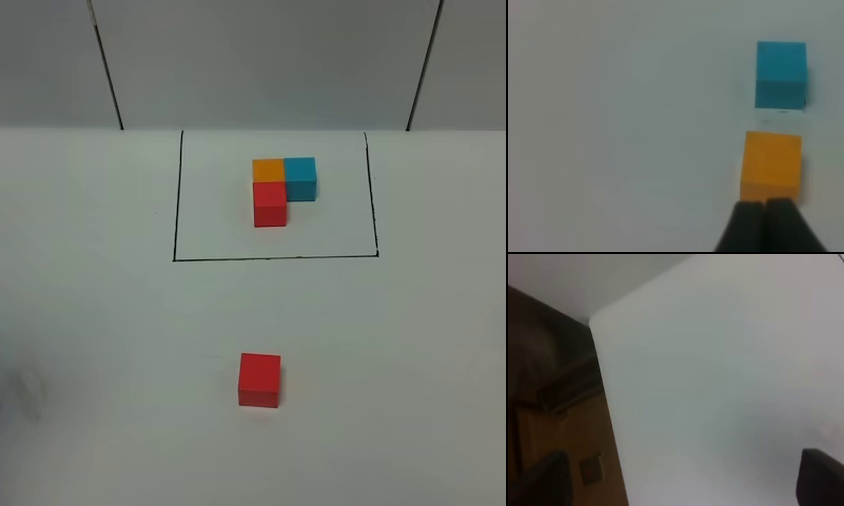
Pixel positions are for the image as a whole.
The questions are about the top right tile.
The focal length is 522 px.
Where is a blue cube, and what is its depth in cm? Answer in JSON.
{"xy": [781, 71], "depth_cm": 41.0}
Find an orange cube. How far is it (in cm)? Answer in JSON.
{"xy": [772, 163], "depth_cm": 36.2}
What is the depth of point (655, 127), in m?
0.417
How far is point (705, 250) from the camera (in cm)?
35.8
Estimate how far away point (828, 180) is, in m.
0.395
